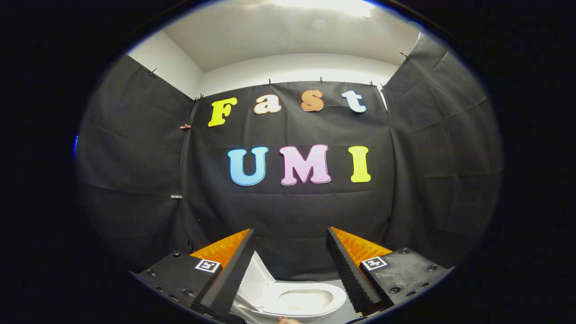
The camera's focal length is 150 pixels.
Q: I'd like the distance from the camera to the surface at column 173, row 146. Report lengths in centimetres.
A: Approximately 102.1 centimetres.
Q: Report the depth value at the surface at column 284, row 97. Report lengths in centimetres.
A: Approximately 128.2 centimetres.
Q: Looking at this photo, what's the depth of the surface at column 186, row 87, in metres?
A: Approximately 1.738 metres.
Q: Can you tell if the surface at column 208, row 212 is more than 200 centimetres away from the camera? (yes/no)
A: No.
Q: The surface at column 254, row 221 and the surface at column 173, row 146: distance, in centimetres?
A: Approximately 105.5 centimetres.
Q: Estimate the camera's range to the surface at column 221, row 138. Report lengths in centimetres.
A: Approximately 116.9 centimetres.
